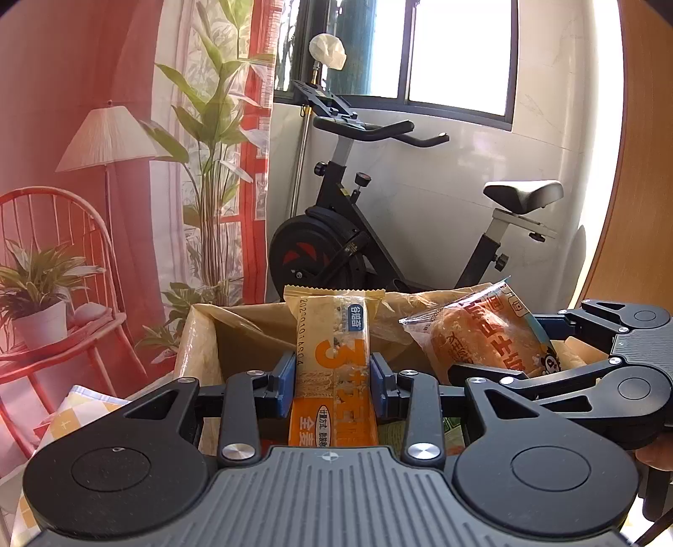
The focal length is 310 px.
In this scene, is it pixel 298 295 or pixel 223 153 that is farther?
pixel 223 153

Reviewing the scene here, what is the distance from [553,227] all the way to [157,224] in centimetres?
117.7

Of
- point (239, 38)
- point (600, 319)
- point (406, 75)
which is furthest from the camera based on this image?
point (406, 75)

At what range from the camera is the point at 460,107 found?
1057 millimetres

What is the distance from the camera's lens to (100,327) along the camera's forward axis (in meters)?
0.575

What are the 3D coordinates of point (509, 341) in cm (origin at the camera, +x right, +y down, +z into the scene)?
(11.3, 3.6, 17.5)

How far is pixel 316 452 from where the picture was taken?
0.060 meters

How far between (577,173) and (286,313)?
107.7 centimetres

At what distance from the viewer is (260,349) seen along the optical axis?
10.15 inches

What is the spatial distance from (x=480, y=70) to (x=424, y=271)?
88.8 centimetres

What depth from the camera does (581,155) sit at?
0.736 metres

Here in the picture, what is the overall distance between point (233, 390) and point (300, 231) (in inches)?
44.31

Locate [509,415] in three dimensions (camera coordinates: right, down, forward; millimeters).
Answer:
(53, 39, 77)

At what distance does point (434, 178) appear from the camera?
3.599ft

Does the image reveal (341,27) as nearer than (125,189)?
No

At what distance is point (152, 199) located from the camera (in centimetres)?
60.6

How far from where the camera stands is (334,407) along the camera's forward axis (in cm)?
12.8

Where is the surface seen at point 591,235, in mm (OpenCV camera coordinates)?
(529, -101, 473)

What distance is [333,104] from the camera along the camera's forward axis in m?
1.007

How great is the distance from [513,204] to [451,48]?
82.4 cm

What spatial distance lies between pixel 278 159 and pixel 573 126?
1.199m

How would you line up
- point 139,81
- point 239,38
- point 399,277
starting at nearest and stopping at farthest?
point 139,81
point 239,38
point 399,277
